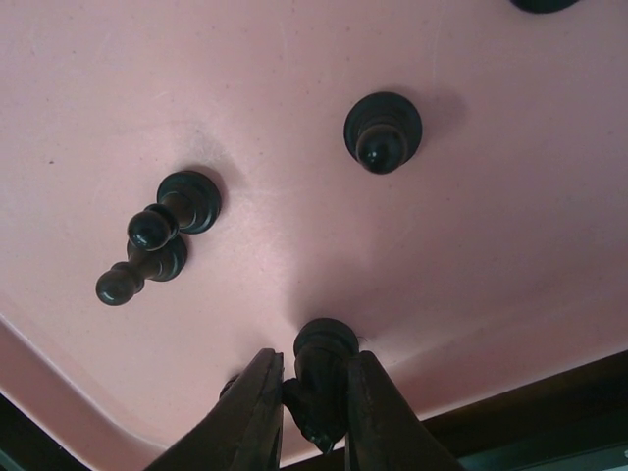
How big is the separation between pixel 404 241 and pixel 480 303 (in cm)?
2.4

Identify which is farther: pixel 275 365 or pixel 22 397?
pixel 22 397

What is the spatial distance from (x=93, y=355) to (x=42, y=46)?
0.092 meters

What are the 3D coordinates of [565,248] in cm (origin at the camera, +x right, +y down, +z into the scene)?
(5.5, 0.3, 8.4)

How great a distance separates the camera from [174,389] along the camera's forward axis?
0.410 ft

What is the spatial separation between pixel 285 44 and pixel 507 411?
109mm

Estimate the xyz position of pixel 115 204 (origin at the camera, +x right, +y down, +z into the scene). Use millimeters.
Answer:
(-52, -8, 101)

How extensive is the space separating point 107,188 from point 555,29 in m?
0.105

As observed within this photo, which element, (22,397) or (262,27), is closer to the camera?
(262,27)

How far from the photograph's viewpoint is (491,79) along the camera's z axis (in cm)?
7.4

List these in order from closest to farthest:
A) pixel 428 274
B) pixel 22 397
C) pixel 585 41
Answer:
pixel 585 41 < pixel 428 274 < pixel 22 397

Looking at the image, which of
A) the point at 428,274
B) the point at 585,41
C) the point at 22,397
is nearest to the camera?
the point at 585,41

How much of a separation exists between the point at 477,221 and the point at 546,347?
0.034 metres

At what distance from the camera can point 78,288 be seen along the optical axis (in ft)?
0.377

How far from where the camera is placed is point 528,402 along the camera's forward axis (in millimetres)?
104

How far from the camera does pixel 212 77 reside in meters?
0.083

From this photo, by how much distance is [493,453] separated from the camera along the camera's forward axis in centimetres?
9.6

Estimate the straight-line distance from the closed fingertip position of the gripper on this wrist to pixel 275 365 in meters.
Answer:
0.021

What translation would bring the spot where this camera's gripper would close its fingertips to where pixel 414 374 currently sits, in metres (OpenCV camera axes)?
(0.026, 0.003, 0.007)

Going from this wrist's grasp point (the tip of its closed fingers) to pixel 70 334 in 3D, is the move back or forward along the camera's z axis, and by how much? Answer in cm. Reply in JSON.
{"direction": "forward", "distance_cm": 2.8}

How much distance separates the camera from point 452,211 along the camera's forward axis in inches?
3.36

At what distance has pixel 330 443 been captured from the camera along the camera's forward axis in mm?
80

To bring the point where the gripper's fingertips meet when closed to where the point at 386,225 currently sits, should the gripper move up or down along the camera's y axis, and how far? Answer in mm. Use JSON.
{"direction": "up", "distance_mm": 36}

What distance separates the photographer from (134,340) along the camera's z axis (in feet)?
0.392

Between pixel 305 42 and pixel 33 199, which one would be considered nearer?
pixel 305 42

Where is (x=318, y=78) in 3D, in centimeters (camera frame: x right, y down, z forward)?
(0.1, -3.2, 7.9)

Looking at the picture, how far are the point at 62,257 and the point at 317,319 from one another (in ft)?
0.251
